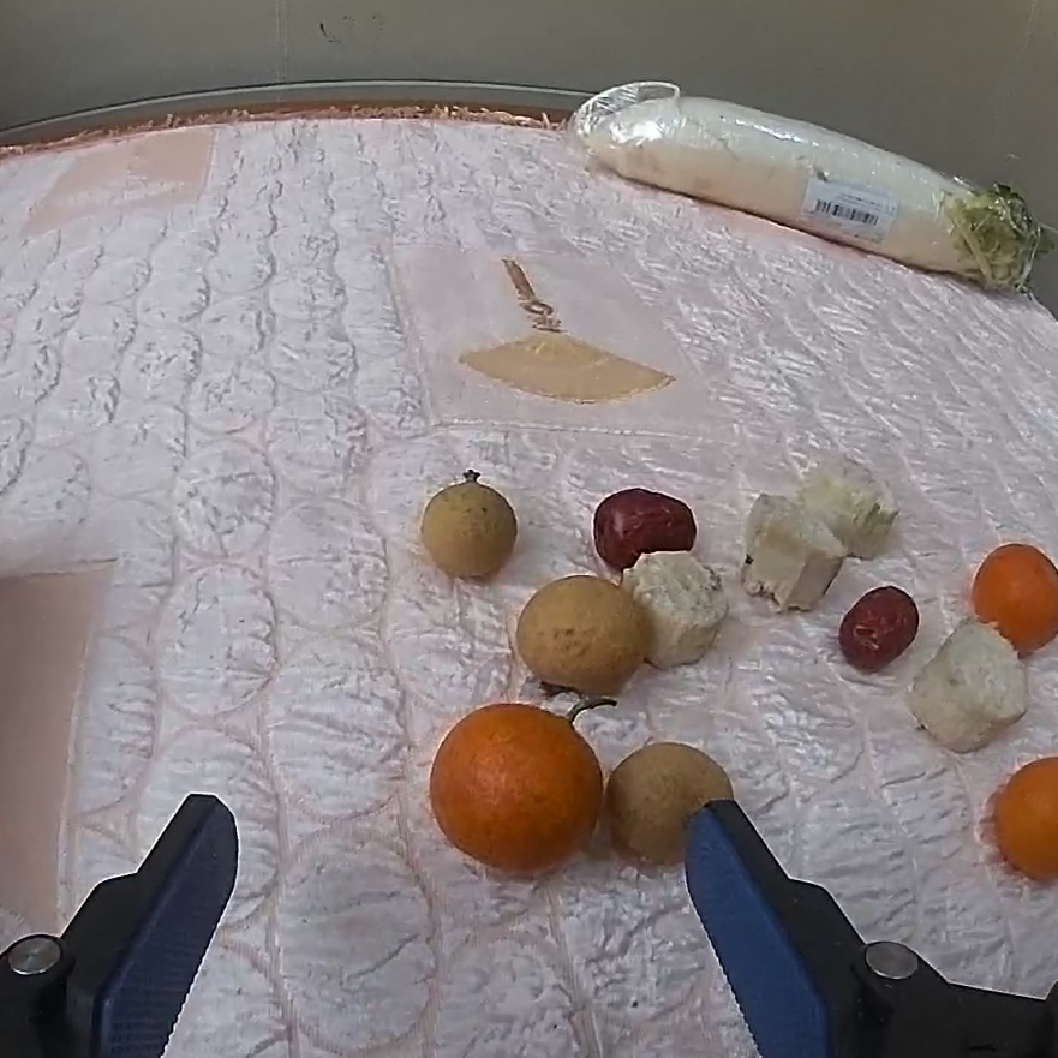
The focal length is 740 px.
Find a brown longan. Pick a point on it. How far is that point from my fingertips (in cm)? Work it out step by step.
Where the fingertips would meet: pixel (456, 824), depth ≈ 13.1 cm
Brown longan: pixel (663, 799), depth ≈ 13.4 cm
Forward = object depth - fingertip depth = 13.4 - 13.1 = 0.3 cm
Right of the fingertips ≈ 3.9 cm
Down from the fingertips ≈ -0.3 cm
Total distance = sqrt(forward^2 + right^2 + down^2) = sqrt(0.3^2 + 3.9^2 + (-0.3)^2) = 3.9 cm
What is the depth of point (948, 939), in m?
0.136
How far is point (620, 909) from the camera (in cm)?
13.9
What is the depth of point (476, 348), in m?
0.248
